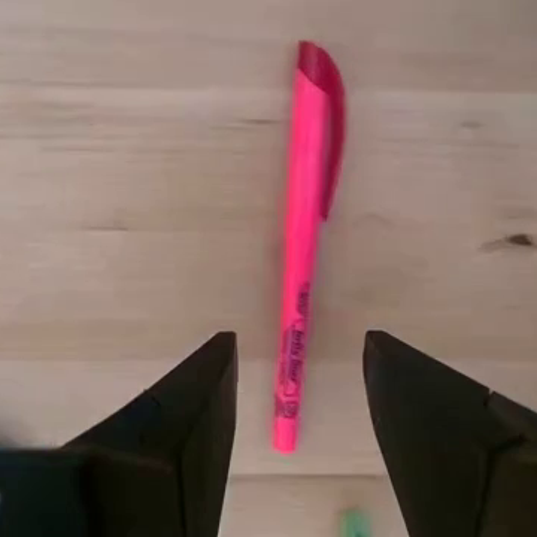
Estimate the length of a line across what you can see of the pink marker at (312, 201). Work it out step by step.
Real size ≈ 13.6 cm
Edges: (297, 437), (322, 48)
Size in the image = √((322 − 297)² + (437 − 48)²) = 390 px
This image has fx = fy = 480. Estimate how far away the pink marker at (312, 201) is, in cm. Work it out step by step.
Depth = focal length × real size / size in the image = 480 × 13.6 / 390 = 16.7 cm
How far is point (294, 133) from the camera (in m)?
0.154
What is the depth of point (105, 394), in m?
0.178
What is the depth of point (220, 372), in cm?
8.3
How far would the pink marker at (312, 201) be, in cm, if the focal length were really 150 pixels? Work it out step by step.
Depth = focal length × real size / size in the image = 150 × 13.6 / 390 = 5.2 cm
